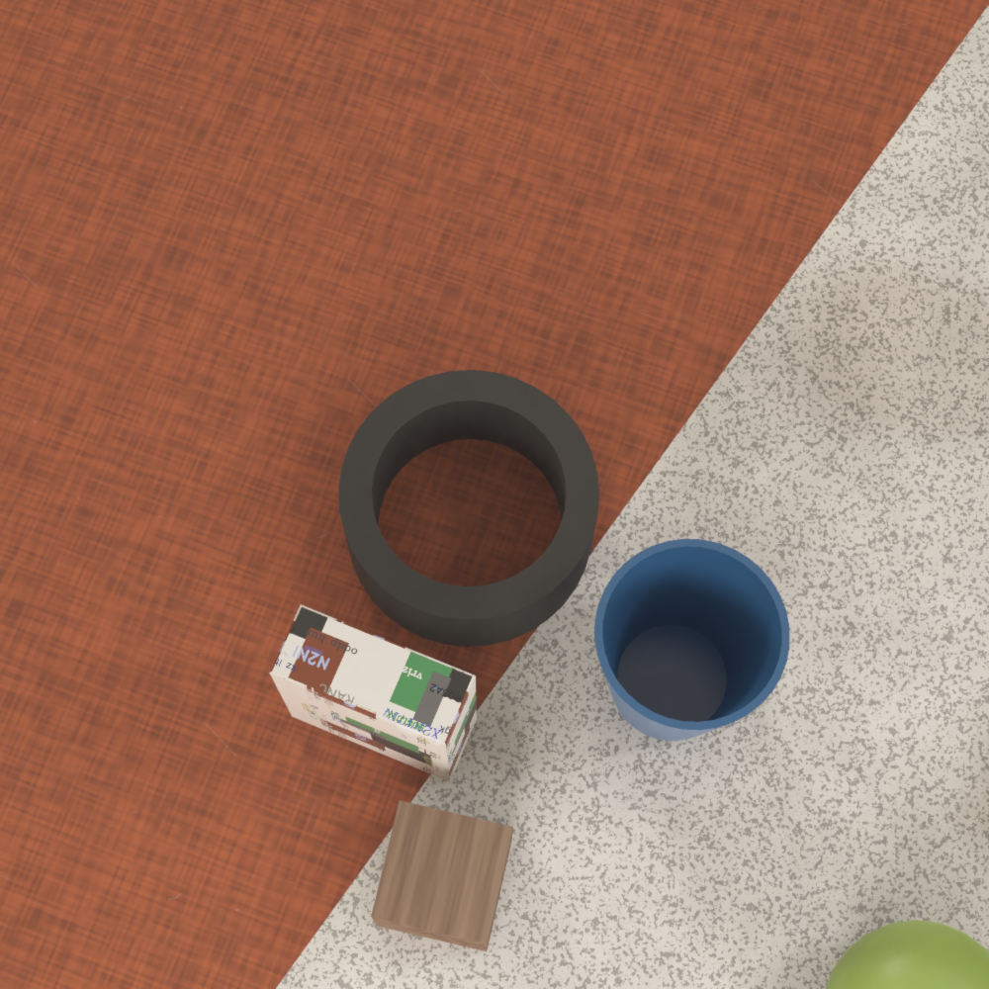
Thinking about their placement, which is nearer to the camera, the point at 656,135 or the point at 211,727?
the point at 211,727

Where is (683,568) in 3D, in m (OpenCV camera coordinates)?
(0.072, 0.028, 0.742)

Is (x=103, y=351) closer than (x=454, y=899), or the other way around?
(x=454, y=899)

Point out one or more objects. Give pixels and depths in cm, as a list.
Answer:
- cube [442,875]: 72.8 cm

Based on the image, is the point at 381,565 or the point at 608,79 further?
the point at 608,79

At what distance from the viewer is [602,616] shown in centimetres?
71.5

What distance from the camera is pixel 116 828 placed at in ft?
2.55

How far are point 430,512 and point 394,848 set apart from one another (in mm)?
150

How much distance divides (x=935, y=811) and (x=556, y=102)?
34.6cm

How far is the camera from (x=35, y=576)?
80.6cm

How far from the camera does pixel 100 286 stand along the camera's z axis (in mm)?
844

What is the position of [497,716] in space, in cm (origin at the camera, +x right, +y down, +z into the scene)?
(0.1, 8.9, 78.9)

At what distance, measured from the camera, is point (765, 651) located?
73.3 centimetres

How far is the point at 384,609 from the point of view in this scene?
2.605ft

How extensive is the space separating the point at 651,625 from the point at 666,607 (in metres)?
0.02

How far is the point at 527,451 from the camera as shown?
81.2 cm

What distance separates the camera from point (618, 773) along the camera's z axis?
30.82 inches

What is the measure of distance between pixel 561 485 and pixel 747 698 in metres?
0.12
